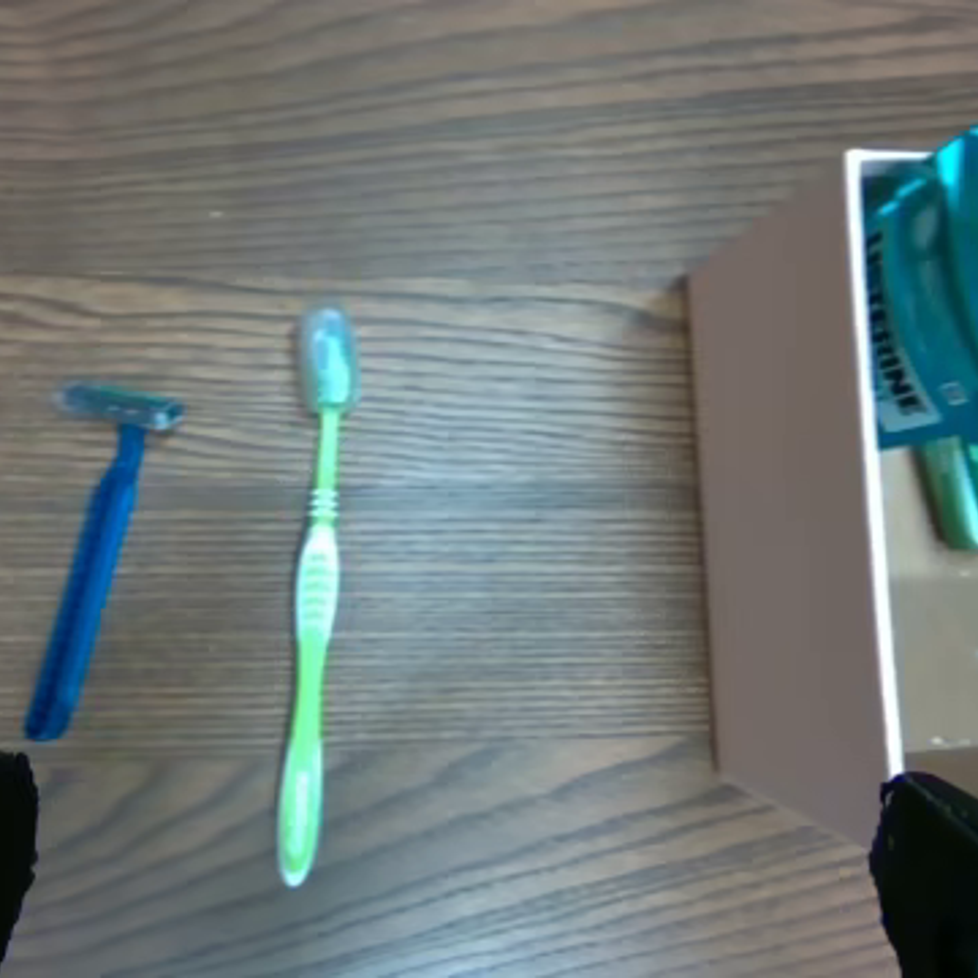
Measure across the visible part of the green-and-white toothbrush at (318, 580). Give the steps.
Real size ≈ 18.5 cm
Edges: (305, 879), (331, 309)
Size in pixels = √((331 − 305)² + (879 − 309)²) = 571 px
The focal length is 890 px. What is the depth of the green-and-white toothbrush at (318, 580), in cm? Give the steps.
Depth = focal length × real size ÷ size in pixels = 890 × 18.5 ÷ 571 = 28.8 cm
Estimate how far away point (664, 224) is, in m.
0.330
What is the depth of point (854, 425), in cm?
22.6
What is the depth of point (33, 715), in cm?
27.6
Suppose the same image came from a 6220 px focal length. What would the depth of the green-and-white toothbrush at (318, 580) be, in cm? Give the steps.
Depth = focal length × real size ÷ size in pixels = 6220 × 18.5 ÷ 571 = 201.5 cm
